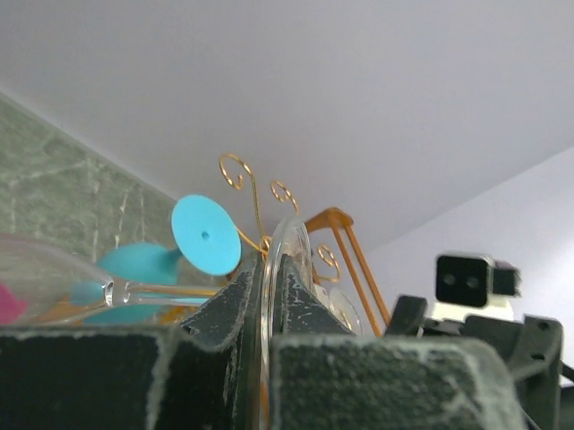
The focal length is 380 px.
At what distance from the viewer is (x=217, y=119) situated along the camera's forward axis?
2.455ft

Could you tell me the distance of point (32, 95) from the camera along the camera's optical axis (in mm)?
665

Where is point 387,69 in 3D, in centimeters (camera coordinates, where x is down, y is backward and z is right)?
(-27.3, -71.2, 18.8)

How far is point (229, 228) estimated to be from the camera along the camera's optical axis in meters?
0.355

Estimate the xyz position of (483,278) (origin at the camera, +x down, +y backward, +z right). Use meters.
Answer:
(0.050, -0.296, 0.155)

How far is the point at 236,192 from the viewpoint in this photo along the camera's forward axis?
2.959ft

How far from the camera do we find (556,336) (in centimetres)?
22.9

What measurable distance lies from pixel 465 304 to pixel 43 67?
0.715 meters

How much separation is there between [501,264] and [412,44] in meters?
0.515

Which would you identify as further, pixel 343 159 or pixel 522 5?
pixel 343 159

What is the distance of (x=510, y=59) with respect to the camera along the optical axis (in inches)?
28.52

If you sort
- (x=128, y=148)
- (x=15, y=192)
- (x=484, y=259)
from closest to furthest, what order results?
1. (x=484, y=259)
2. (x=15, y=192)
3. (x=128, y=148)

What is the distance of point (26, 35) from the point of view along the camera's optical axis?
0.593m

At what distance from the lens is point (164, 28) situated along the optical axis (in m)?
0.612

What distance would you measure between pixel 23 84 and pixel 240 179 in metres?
0.424

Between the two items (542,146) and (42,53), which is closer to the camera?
(42,53)

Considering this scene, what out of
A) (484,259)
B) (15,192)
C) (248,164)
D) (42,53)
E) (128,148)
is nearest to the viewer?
(484,259)

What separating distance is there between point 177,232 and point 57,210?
41.8 cm

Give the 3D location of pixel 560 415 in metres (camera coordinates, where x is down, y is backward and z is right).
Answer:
(0.147, -0.273, 0.200)

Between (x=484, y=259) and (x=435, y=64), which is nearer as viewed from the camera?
(x=484, y=259)

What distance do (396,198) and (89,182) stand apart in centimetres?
70.6

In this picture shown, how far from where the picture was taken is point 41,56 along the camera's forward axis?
0.619 meters

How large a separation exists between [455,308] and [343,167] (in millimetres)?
603
